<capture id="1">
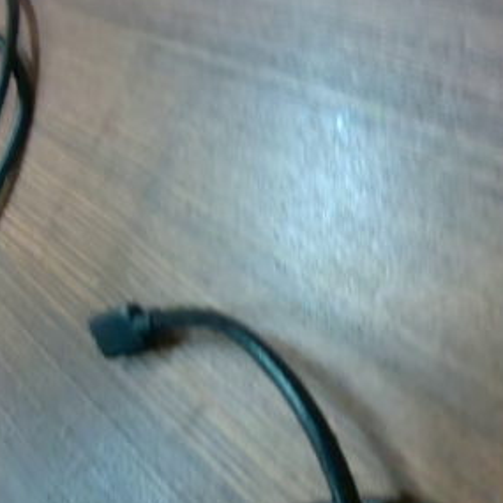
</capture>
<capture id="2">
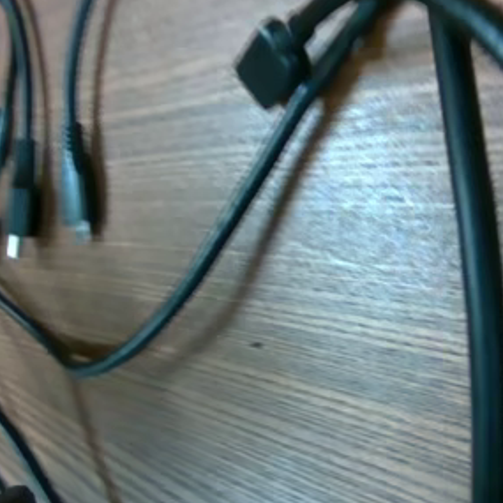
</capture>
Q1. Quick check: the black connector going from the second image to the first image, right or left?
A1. left

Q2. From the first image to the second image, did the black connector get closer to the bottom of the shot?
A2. no

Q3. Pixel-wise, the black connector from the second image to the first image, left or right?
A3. left

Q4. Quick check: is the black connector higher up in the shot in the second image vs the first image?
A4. yes

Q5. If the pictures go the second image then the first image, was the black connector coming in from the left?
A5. no

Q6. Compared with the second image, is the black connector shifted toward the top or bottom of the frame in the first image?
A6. bottom

